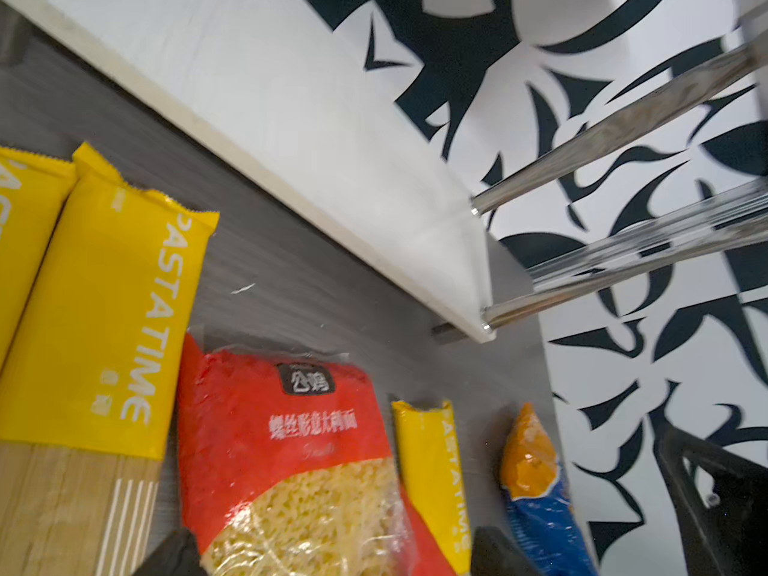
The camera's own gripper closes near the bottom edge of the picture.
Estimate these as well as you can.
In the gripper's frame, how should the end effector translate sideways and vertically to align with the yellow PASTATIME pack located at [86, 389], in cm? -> Left by 11.6 centimeters, then down by 2.5 centimeters.
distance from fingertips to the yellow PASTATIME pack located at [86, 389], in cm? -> 15.4 centimeters.
